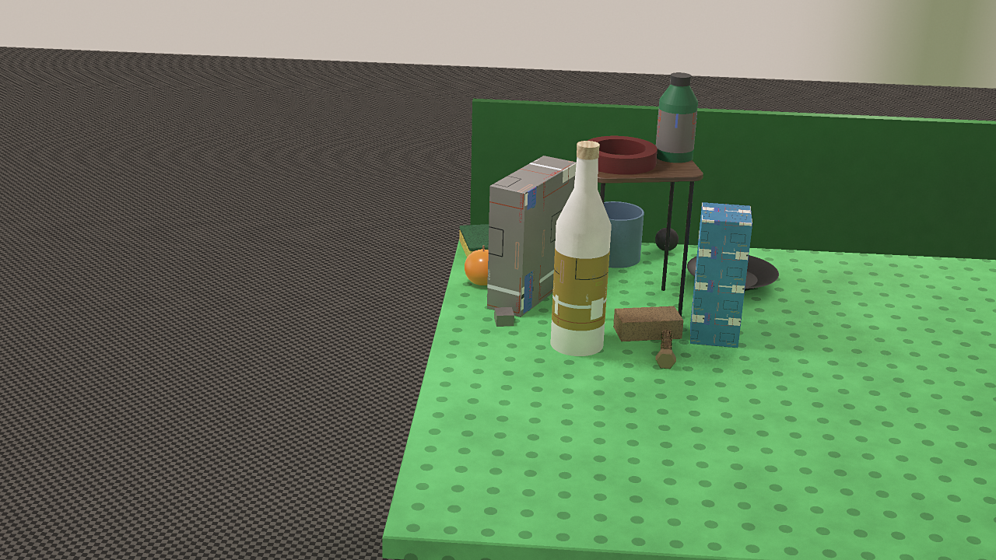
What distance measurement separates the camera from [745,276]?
1757mm

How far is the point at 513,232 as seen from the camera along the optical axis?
1.831m

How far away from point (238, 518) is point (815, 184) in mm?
1430

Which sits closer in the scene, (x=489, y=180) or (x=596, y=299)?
(x=596, y=299)

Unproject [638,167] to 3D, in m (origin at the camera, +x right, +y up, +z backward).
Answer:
(0.201, 0.161, -1.790)

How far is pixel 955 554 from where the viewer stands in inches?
53.59

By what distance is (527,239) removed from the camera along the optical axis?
6.026 ft

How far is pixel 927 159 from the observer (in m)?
2.403

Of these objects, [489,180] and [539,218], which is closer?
[539,218]

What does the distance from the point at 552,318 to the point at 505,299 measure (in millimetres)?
127

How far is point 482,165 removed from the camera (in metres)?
2.469

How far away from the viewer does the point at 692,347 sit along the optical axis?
180.2cm

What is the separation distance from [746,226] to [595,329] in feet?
0.829

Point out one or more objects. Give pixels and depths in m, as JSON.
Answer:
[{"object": "box", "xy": [720, 274], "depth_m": 1.762}]

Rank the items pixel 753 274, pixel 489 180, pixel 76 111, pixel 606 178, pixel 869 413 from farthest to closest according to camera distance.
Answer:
pixel 76 111
pixel 489 180
pixel 753 274
pixel 606 178
pixel 869 413

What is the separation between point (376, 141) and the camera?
17.303 feet

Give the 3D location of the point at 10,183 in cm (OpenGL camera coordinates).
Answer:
(-183.0, 36.4, -469.3)

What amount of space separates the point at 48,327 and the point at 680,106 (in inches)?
94.72
